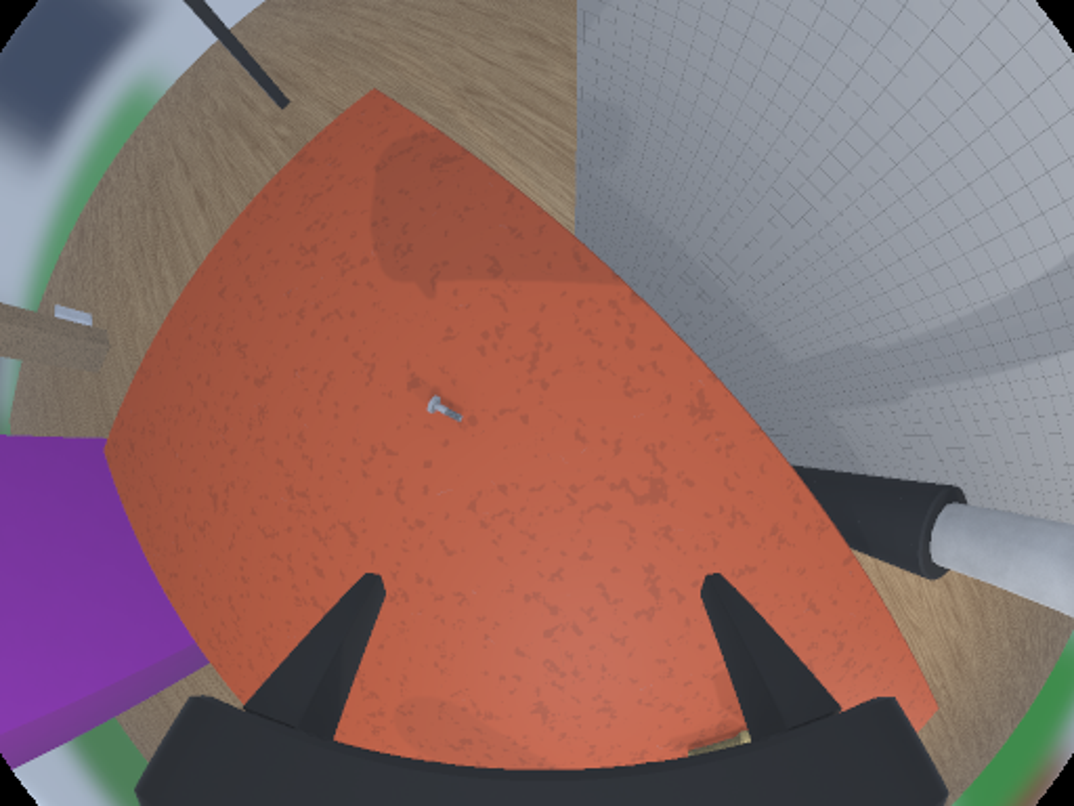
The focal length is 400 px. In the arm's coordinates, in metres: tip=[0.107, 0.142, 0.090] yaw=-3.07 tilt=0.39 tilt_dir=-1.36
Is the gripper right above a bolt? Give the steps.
Bolt: at (441, 408)
Going straight down, the gripper lands at: (556, 506)
Error right in the image ≈ -0.075 m
Error up in the image ≈ 0.067 m
Image right, in the arm's axes = (cos(yaw), sin(yaw)) = (cos(-3.07), sin(-3.07)) = (-0.997, -0.072)
Image up, in the arm's axes = (-sin(yaw), cos(yaw)) = (0.072, -0.997)
Move = error right × image right + error up × image up = -0.075 × (-0.997, -0.072) + 0.067 × (0.072, -0.997) = (0.080, -0.061) m
Goal = tip + move = (0.107, 0.142) + (0.080, -0.061) = (0.187, 0.081) m
Distance to move = √(0.080² + (-0.061)²) = 0.101 m
Lined up (within 0.02 m)? 0.101 ≥ 0.02, so no
